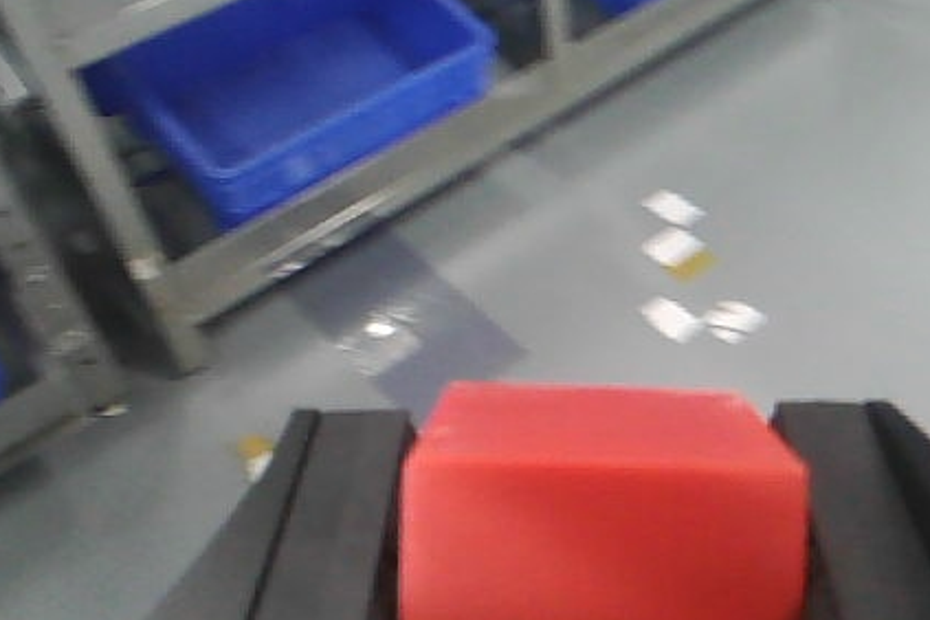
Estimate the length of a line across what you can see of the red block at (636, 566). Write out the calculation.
True size ≈ 3.0 cm
Edge pixels: (401, 566), (805, 566)
Size in the image = 805 − 401 = 404 px
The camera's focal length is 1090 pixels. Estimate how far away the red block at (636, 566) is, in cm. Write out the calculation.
Depth = focal length × true size / size in the image = 1090 × 3.0 / 404 = 8.1 cm
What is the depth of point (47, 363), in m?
1.23
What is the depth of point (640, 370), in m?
1.41
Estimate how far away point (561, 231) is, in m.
1.57
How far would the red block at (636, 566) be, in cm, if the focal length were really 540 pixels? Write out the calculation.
Depth = focal length × true size / size in the image = 540 × 3.0 / 404 = 4.0 cm
